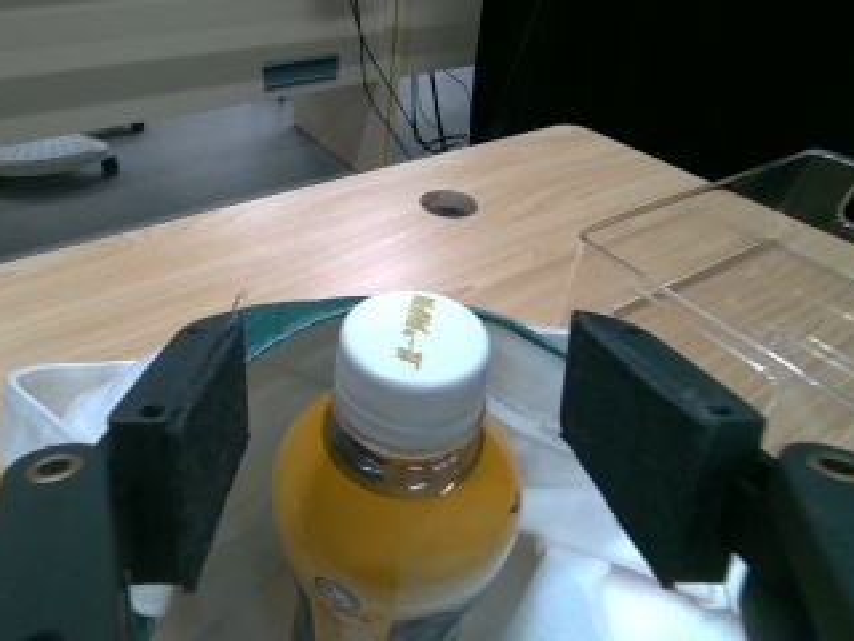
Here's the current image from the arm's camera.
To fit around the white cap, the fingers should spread 27 mm.
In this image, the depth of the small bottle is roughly 115 mm.
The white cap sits 106 mm from the camera.
